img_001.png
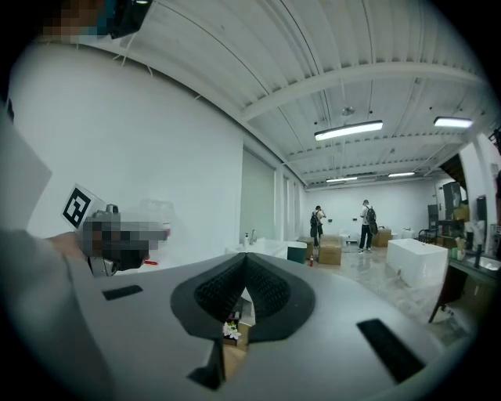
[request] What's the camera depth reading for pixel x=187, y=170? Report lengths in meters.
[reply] 1.16
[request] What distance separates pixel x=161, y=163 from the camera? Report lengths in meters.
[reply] 0.95
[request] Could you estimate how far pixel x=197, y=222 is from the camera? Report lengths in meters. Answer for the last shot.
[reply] 1.21
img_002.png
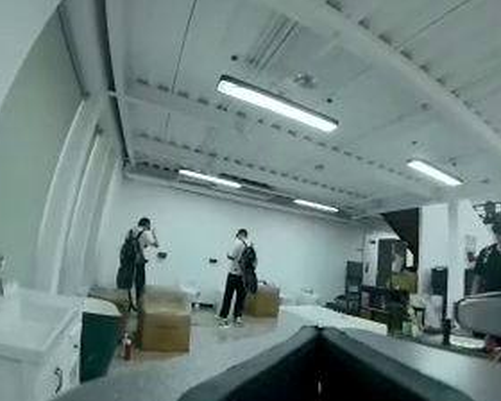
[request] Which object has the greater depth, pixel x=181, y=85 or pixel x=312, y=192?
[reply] pixel x=312, y=192
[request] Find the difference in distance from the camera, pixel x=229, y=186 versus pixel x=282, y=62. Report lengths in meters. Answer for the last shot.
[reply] 3.20
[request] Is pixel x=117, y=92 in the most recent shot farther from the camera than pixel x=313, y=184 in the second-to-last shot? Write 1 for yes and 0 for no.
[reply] 0
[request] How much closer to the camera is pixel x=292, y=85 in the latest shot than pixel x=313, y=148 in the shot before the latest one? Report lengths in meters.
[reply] 0.69
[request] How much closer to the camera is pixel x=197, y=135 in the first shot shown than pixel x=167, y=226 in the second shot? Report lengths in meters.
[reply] 4.05
